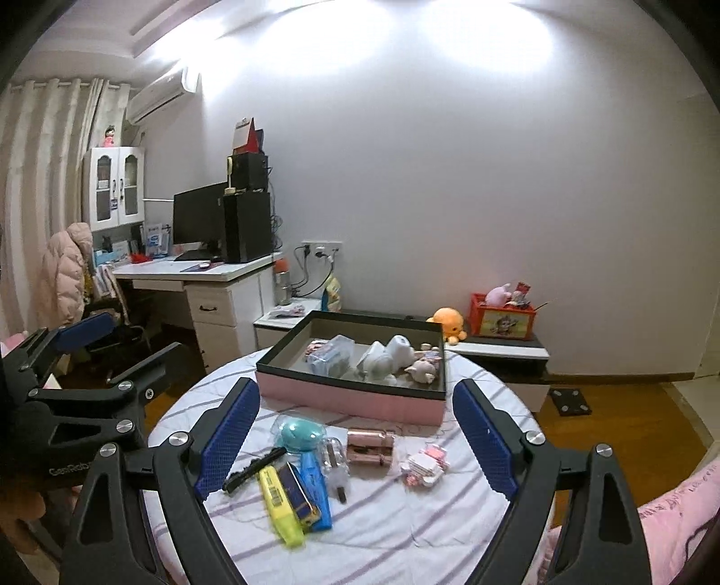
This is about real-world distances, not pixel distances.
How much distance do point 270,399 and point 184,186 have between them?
6.352 feet

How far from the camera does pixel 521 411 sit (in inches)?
13.46

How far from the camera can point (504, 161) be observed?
1.12 meters

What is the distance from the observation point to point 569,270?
119.9 cm

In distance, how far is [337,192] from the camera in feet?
4.56

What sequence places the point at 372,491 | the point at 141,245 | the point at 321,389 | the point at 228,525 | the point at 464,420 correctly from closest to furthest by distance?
1. the point at 464,420
2. the point at 228,525
3. the point at 372,491
4. the point at 321,389
5. the point at 141,245

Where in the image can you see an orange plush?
[447,322]

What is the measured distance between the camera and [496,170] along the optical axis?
1.15m

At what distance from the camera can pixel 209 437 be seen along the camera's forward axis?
7.0cm

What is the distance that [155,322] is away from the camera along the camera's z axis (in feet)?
6.66

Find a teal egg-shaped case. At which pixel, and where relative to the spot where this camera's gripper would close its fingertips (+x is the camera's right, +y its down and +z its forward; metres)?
[299,432], offset (-0.067, 0.112, 0.175)

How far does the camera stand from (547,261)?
1.22m

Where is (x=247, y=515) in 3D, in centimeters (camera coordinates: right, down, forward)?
(-10.7, 20.8, 20.5)

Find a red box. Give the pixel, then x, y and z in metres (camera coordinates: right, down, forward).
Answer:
[502,317], at (0.706, 0.043, 1.190)

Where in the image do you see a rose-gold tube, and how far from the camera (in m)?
[371,445], 0.276 m

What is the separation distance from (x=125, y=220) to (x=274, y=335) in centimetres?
173.3

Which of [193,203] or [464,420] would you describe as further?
[193,203]

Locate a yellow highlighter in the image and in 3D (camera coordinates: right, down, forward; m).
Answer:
(279, 504), at (-0.073, 0.192, 0.215)

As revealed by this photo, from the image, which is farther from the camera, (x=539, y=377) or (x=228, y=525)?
(x=539, y=377)

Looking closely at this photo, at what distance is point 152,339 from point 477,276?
246.4 centimetres

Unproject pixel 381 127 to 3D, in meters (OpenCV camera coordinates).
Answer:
(0.143, -0.934, 1.211)

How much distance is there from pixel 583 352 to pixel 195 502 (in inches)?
77.57

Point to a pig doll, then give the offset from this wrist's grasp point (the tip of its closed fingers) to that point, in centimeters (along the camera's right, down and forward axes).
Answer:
(420, 371), offset (10.2, 6.1, 28.6)
